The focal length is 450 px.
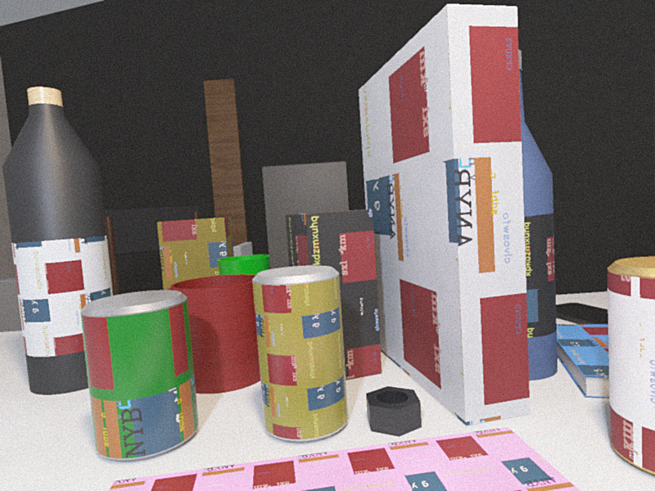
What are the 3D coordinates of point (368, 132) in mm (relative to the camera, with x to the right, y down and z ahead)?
(46, -124, 493)

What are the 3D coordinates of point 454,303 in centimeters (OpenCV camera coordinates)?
(9.5, 4.3, 33.3)

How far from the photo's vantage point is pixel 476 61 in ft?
1.04

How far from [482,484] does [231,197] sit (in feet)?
8.27

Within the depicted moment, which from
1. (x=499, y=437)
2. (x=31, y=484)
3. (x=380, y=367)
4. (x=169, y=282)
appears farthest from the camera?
(x=169, y=282)

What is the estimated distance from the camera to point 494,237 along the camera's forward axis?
32.8cm

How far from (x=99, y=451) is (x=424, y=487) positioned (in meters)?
0.23

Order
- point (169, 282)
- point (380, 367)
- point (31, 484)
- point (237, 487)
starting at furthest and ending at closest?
point (169, 282), point (380, 367), point (31, 484), point (237, 487)

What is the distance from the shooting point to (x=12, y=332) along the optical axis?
0.74 meters

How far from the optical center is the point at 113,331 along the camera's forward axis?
11.92 inches

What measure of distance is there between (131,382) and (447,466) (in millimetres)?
211

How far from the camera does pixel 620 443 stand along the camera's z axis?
27.5 centimetres

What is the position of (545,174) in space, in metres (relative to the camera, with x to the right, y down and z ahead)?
(0.194, -0.063, 0.399)

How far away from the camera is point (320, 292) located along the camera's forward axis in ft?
1.04

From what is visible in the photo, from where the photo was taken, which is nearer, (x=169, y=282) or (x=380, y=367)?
(x=380, y=367)

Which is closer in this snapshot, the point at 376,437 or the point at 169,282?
the point at 376,437

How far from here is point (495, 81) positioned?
1.050 feet

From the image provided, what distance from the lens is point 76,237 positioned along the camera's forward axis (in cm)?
45.4

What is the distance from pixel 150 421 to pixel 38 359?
0.711ft

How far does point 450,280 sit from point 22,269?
0.41m

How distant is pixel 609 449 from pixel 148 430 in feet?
1.01

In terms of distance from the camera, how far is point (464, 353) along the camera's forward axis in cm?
32.8
